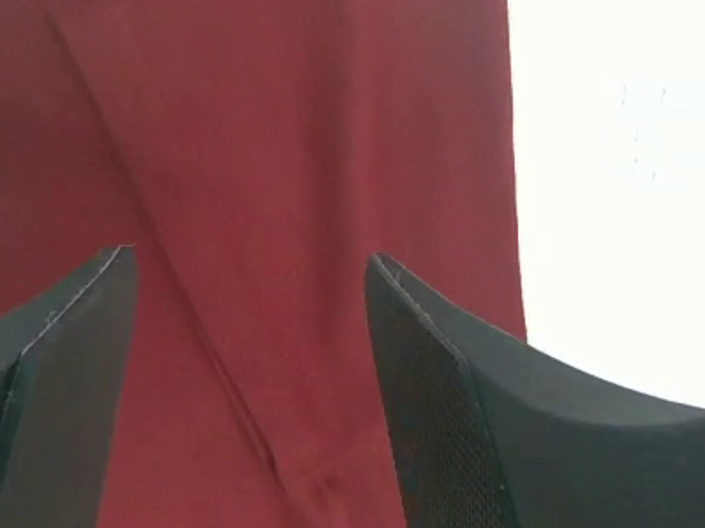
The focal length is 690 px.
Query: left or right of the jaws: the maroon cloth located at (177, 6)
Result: Left.
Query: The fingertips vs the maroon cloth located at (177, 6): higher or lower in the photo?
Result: Lower.
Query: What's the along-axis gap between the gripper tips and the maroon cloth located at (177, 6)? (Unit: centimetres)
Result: 10.8 cm.
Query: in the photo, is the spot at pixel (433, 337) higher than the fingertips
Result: No.
